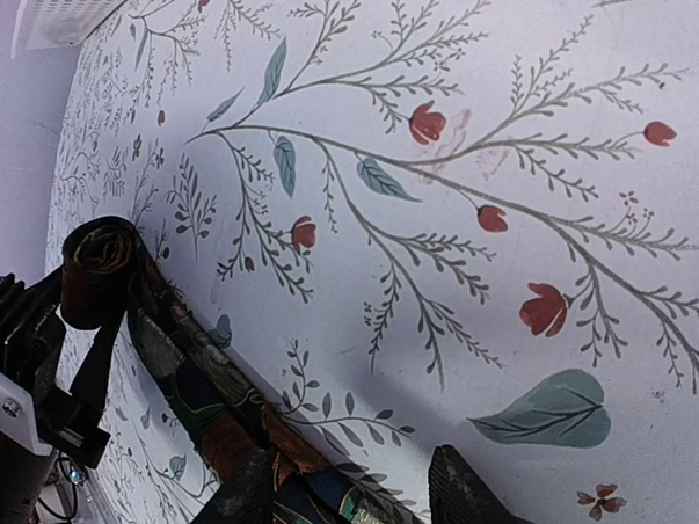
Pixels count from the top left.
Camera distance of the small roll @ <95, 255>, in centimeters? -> 19.3cm.
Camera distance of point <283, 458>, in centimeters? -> 12.5cm.
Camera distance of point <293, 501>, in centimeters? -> 11.7cm.
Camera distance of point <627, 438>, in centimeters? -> 6.6cm.
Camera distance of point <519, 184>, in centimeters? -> 8.4cm.
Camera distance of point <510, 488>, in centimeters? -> 8.3cm.
